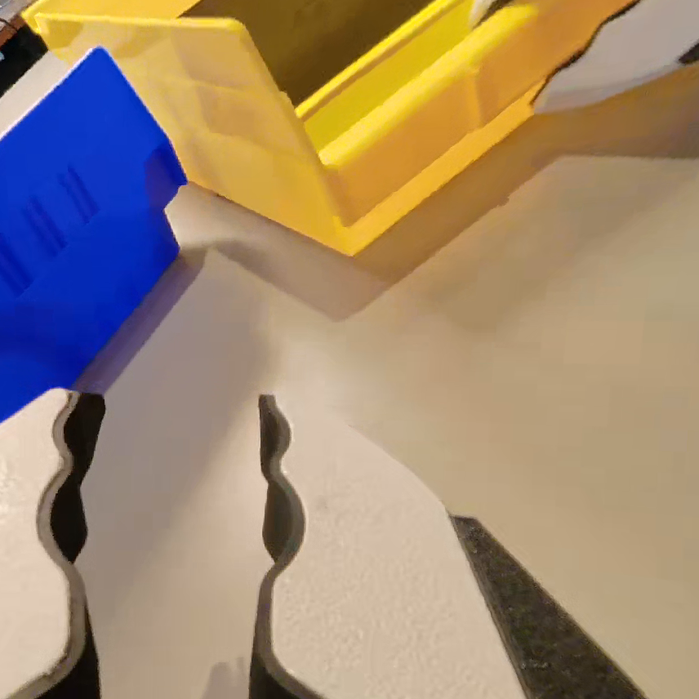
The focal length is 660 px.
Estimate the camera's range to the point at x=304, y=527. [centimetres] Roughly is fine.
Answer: Approximately 9 centimetres.
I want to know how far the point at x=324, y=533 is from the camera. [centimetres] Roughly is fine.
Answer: Approximately 9 centimetres.
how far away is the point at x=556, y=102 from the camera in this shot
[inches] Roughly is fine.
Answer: Approximately 11 inches.
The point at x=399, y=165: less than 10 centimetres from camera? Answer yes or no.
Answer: No.
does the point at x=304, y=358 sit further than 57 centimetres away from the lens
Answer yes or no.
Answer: No.
